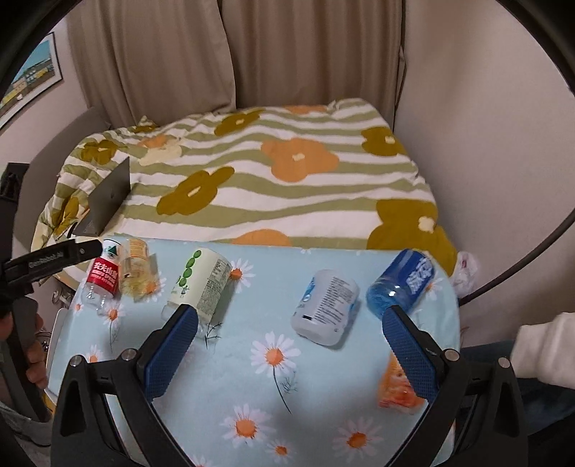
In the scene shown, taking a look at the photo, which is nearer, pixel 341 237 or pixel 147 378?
pixel 147 378

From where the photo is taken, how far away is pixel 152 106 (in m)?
1.149

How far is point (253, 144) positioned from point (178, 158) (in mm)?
382

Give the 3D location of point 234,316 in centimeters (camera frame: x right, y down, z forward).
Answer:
(-7.2, 9.7, 28.2)

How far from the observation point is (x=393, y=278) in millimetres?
240

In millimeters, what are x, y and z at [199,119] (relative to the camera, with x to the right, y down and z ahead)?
(-532, -757, 1100)

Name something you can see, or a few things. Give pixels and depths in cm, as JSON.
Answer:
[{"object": "blue cup", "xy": [402, 283], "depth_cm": 23.1}, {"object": "daisy-print pale-blue tablecloth", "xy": [323, 377], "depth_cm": 23.1}, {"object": "white-and-blue labelled cup", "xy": [325, 303], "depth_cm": 22.7}, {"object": "pale green-dotted cup", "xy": [201, 283], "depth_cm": 25.0}, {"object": "orange cartoon-printed cup", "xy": [396, 384], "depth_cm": 17.5}, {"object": "striped flowered quilt", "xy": [273, 179], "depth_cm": 71.5}]

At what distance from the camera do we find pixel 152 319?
279mm

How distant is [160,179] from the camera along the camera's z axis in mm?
804

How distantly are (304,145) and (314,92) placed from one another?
0.641 metres

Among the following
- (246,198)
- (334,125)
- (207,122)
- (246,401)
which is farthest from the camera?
(207,122)

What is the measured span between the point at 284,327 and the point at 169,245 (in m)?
0.252

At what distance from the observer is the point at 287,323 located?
0.275m

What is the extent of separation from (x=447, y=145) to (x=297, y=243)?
753mm

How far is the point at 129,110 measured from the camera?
110.6cm

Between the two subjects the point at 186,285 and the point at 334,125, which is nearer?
the point at 186,285

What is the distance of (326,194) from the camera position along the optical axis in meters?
0.647

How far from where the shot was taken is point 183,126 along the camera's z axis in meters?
1.059
